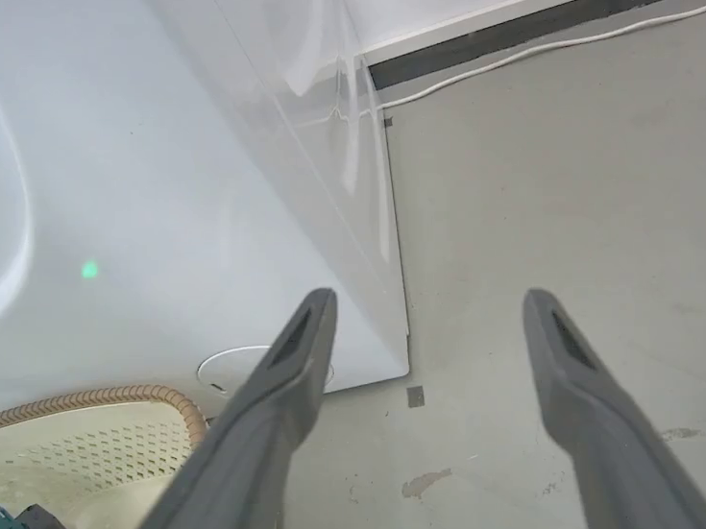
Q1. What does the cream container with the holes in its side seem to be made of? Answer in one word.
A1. Plastic

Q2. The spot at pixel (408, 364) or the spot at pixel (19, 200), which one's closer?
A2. the spot at pixel (19, 200)

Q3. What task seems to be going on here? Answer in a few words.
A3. Possibly doing laundry

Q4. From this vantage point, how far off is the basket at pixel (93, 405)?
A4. approx. 15.9 inches

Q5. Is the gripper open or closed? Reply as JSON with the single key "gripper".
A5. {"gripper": "open"}

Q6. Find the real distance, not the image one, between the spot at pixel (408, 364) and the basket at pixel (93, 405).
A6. approx. 10.4 inches

